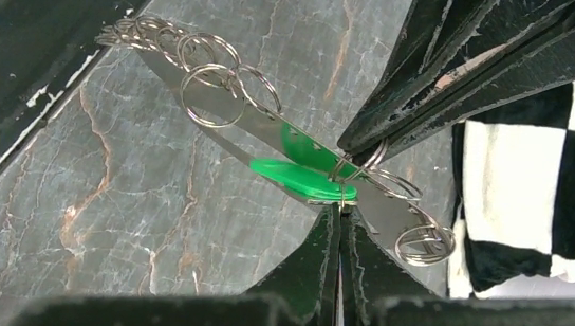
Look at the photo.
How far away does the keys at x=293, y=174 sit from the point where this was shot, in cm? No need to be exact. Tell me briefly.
The keys at x=293, y=174 sits 16 cm from the camera.
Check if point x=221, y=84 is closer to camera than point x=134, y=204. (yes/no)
Yes.
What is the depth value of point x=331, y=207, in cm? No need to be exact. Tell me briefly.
Measured from the camera, point x=331, y=207 is 14 cm away.
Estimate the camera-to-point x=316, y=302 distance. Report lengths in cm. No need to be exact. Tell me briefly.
The estimated depth of point x=316, y=302 from the camera is 7 cm.
